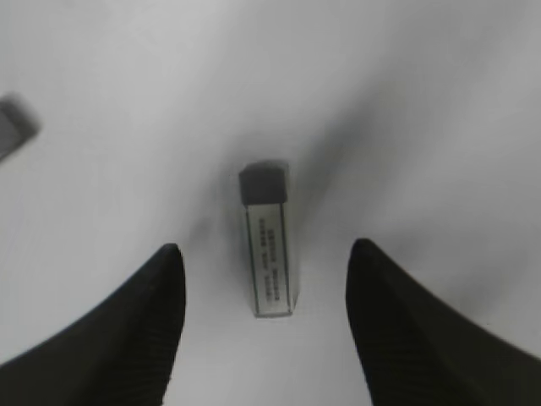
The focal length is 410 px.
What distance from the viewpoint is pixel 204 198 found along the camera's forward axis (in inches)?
5.72

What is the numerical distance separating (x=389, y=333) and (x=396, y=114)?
7.2 cm

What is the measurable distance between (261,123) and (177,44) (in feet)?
0.11

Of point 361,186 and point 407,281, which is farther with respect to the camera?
point 361,186

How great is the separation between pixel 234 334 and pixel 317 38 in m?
0.12

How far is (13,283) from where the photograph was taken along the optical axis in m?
0.16

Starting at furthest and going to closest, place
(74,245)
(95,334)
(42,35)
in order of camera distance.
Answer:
(74,245)
(42,35)
(95,334)

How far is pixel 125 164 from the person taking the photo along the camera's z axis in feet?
0.46

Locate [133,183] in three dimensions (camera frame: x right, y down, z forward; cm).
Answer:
(-4.8, -0.1, 14.4)

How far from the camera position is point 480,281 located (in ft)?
0.52

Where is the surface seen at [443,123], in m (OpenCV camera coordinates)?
(0.055, -0.021, 0.134)

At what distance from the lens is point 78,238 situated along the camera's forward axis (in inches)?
5.98

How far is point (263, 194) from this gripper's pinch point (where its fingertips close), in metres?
0.03

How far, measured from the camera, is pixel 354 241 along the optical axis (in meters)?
0.15

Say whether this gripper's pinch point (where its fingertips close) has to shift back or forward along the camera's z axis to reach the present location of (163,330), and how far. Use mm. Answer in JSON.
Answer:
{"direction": "back", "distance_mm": 22}

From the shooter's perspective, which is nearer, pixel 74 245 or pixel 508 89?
pixel 508 89

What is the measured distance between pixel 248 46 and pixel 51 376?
0.10m

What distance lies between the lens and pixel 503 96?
0.13 meters

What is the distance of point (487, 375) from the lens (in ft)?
0.20

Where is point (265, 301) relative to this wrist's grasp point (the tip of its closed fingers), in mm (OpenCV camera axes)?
(-1, 16, 29)

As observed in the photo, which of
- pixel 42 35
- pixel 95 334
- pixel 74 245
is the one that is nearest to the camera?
pixel 95 334

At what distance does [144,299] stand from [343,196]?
3.13 inches

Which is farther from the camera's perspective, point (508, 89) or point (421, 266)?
point (421, 266)

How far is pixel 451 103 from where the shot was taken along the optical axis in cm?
13.2

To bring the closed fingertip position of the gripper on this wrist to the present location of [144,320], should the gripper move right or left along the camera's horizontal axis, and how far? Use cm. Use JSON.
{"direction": "left", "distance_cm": 2.5}

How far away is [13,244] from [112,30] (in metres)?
0.09

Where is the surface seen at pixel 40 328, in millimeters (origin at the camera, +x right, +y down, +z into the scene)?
(-93, 57, 168)
